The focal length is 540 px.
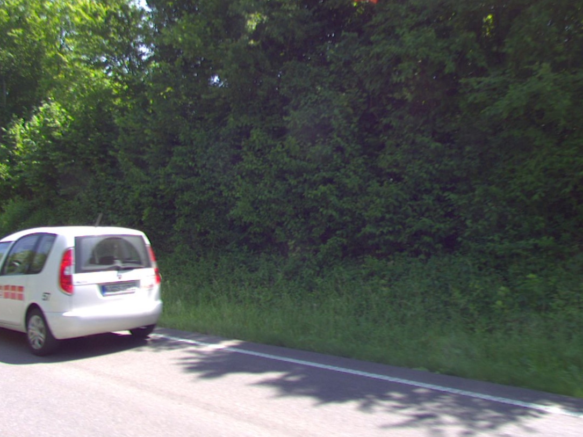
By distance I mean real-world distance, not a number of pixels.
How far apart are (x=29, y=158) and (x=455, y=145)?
17123mm

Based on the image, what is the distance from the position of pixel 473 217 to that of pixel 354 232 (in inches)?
95.6

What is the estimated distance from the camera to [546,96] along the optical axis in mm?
8803

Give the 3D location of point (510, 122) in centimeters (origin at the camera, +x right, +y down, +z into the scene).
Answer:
(394, -169, 988)

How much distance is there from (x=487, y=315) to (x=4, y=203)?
926 inches

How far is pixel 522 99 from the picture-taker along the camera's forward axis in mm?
8580

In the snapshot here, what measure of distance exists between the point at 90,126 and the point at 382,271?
44.4 feet

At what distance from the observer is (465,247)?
10.8 metres

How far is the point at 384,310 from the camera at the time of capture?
30.9 feet

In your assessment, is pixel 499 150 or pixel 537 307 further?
pixel 499 150

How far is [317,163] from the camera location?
12.0 meters

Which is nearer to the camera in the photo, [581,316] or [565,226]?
[581,316]

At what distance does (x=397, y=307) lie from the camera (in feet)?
29.9

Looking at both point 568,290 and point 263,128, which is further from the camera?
point 263,128

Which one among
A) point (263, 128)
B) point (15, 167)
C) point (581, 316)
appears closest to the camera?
point (581, 316)

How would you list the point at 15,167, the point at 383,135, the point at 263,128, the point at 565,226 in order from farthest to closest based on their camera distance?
the point at 15,167 > the point at 263,128 > the point at 383,135 > the point at 565,226

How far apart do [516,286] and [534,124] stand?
9.28ft

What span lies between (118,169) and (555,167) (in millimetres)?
12656

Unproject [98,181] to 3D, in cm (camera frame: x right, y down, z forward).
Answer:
(-729, -138, 1992)

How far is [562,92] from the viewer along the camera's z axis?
32.5 ft

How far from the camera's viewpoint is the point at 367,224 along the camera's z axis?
11.7 metres

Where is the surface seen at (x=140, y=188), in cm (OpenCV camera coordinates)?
(-466, -90, 1639)

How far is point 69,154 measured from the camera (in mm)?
20320
